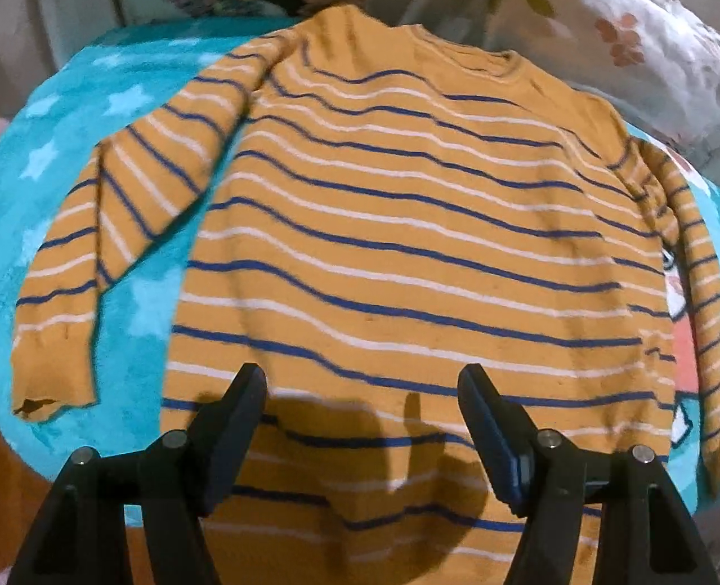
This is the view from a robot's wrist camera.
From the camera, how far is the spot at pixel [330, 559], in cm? Around 13.8 centimetres
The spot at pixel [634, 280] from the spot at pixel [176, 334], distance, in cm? Around 33.4 centimetres
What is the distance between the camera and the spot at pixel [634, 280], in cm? Around 22.1 centimetres
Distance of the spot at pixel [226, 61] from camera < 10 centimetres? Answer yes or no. No
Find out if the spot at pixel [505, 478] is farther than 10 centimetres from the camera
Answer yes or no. No
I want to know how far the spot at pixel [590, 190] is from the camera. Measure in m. Around 0.253 metres
